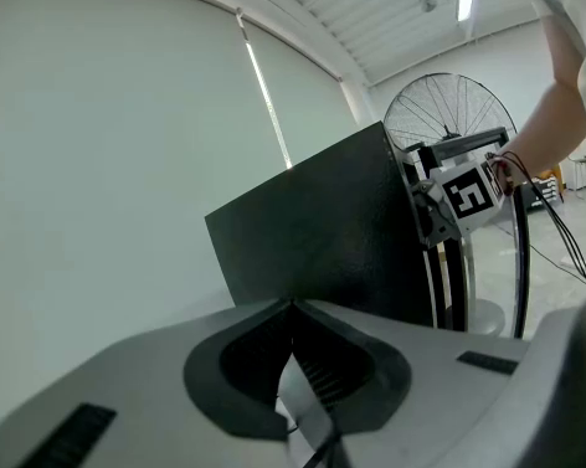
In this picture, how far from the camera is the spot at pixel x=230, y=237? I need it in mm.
315 mm
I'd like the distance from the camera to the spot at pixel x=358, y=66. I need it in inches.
90.8 in
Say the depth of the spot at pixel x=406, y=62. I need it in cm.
215.0 cm
